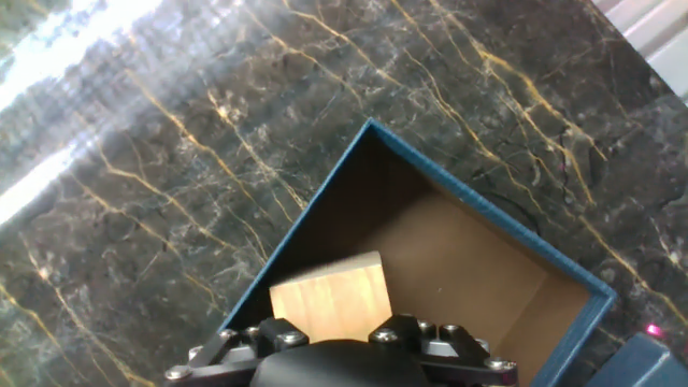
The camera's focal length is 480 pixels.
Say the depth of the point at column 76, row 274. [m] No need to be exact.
The depth is 0.30 meters.
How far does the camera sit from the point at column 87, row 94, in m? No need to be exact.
Roughly 0.30 meters from the viewpoint.
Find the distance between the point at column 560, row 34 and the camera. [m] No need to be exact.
The point at column 560, row 34 sits about 0.30 meters away.
